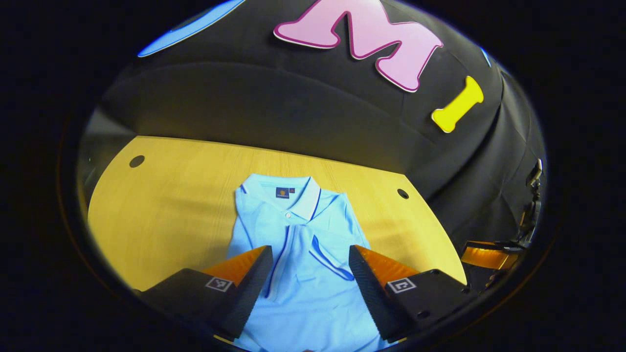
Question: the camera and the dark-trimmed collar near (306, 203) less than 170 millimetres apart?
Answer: No

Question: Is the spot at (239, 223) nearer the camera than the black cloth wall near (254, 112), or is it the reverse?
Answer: The spot at (239, 223)

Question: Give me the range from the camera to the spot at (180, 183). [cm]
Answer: Approx. 23.4 centimetres

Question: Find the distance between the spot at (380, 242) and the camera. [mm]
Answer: Approx. 287 millimetres

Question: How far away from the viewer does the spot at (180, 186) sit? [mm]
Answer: Approx. 229 millimetres

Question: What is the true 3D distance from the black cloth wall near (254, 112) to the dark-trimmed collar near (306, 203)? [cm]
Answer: Approx. 24.5 centimetres

